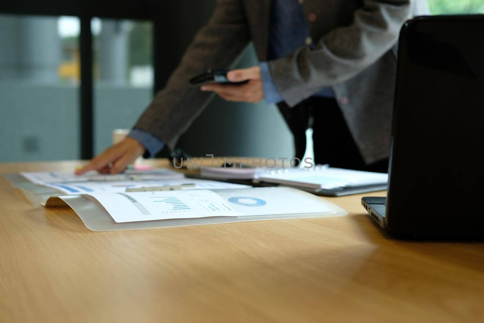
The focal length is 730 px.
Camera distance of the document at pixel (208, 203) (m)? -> I'd estimate 0.993 meters.
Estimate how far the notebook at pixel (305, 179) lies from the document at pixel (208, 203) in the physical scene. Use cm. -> Just about 25.3 centimeters.
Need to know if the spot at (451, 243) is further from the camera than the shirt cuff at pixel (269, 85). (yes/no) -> no
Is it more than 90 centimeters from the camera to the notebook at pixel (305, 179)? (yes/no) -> yes
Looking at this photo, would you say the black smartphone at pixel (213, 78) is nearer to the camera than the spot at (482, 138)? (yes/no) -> no
